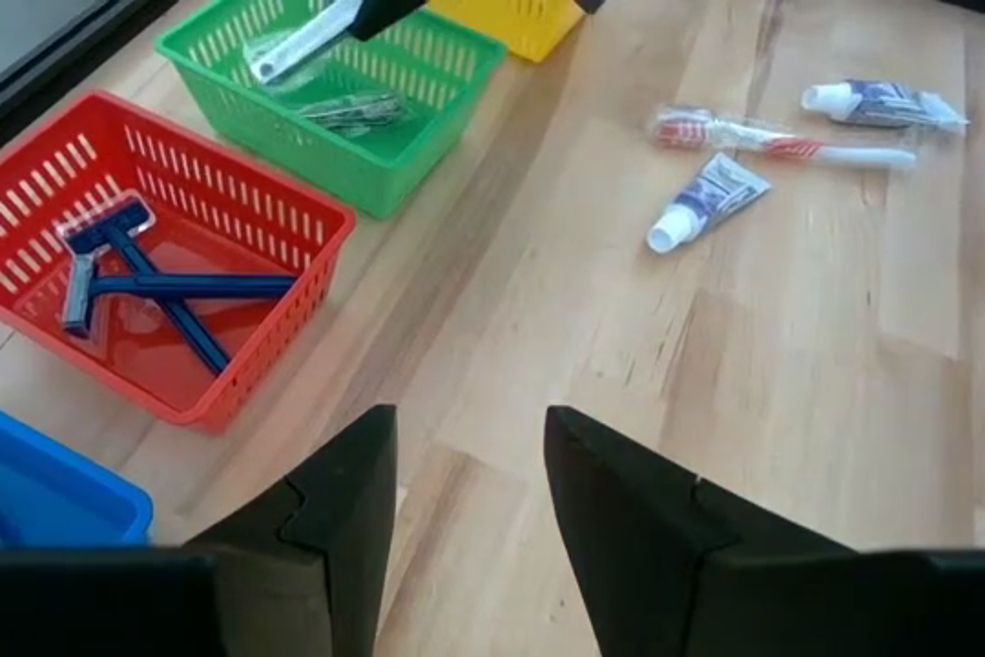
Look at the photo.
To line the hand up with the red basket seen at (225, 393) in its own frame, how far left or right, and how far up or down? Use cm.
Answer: Left 8.5 centimeters and down 4.3 centimeters.
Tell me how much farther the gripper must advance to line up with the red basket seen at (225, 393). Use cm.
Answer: 10.7 centimeters.
